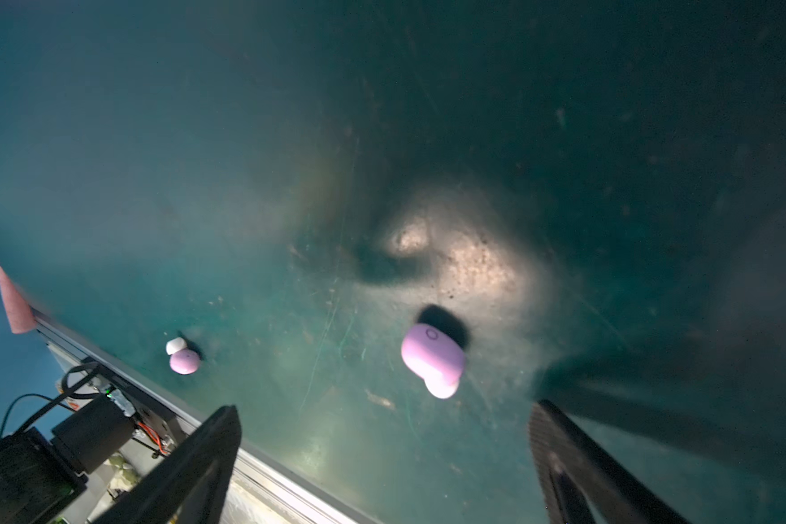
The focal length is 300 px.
Question: Hey, is the small earbud at (x=184, y=359) within 130 millimeters of your fingertips right now? (yes/no)
Answer: No.

